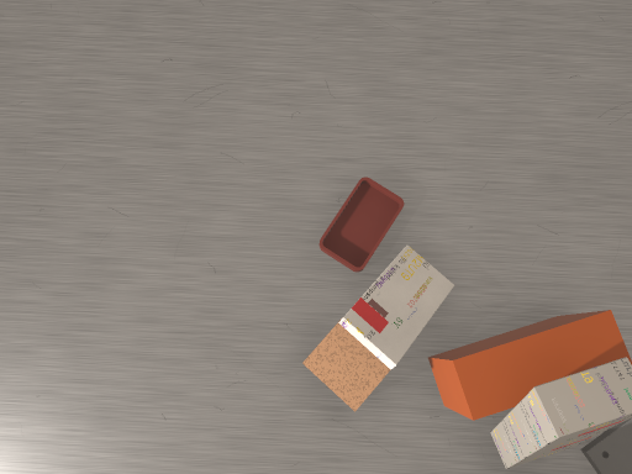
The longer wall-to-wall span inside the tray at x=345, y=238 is 7.0 centimetres.
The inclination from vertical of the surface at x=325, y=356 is 90°.
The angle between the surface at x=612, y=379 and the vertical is 71°.
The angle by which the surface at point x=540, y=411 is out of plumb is 1°.
